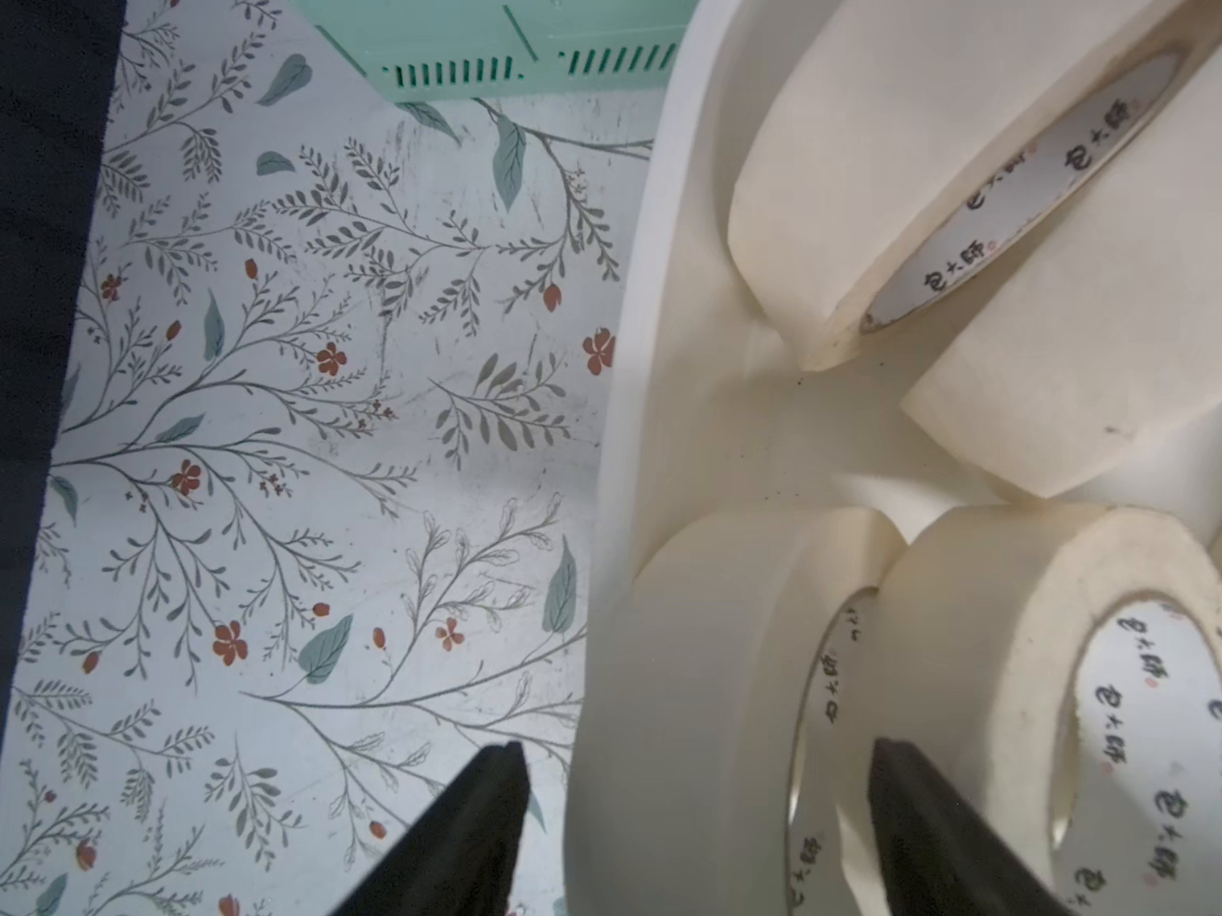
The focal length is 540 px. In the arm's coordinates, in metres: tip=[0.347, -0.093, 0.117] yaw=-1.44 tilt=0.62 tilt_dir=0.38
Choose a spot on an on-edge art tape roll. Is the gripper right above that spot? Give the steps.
On-edge art tape roll: pixel (697, 692)
Going straight down, the gripper lands at: (690, 768)
Offset right in the picture: about 0.002 m
Offset up in the picture: about 0.014 m
Picture right, in the arm's axes = (cos(yaw), sin(yaw)) = (cos(-1.44), sin(-1.44)) = (0.130, -0.991)
Picture up, in the arm's axes = (-sin(yaw), cos(yaw)) = (0.991, 0.130)
Move = offset right * picture right + offset up * picture up = 0.002 * (0.130, -0.991) + 0.014 * (0.991, 0.130) = (0.014, 0.000) m
Goal = tip + move = (0.347, -0.093) + (0.014, 0.000) = (0.361, -0.093) m
Length of the move = sqrt(0.014^2 + 0.000^2) = 0.014 m
Lined up (within 0.02 m)? 0.014 < 0.02, so yes
